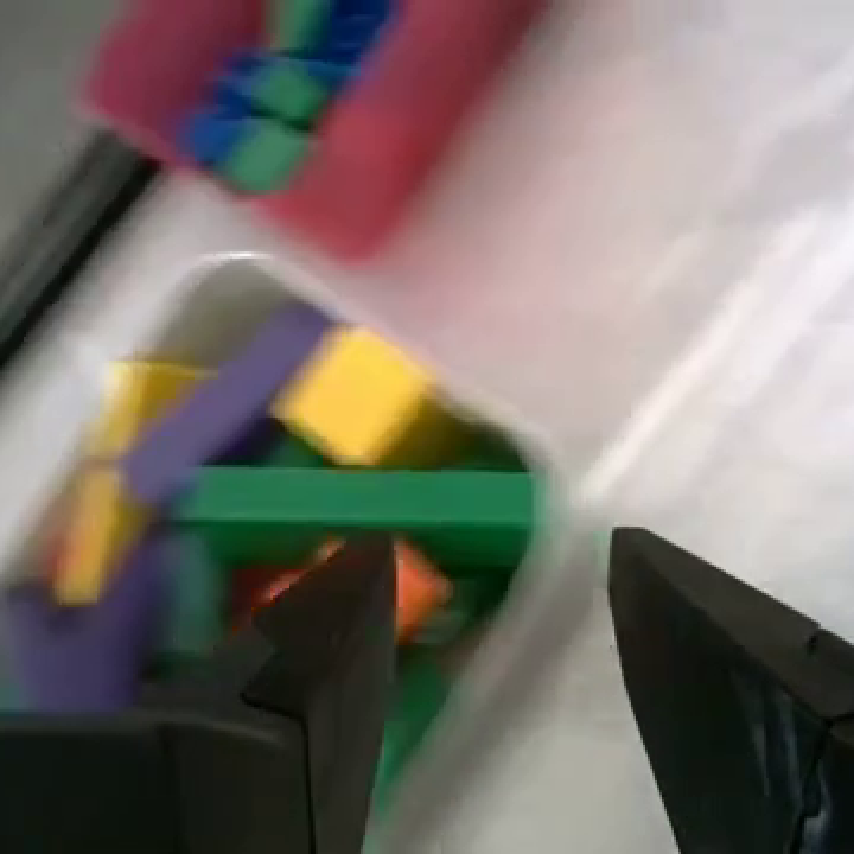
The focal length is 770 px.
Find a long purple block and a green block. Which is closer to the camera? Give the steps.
Long purple block: pixel (195, 435), depth ≈ 21.3 cm
Green block: pixel (264, 513), depth ≈ 18.6 cm
Compare the depths: 18.6 < 21.3
Closer: green block
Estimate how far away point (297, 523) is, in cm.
18.7
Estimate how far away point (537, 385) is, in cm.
27.0
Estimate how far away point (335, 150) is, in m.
0.25
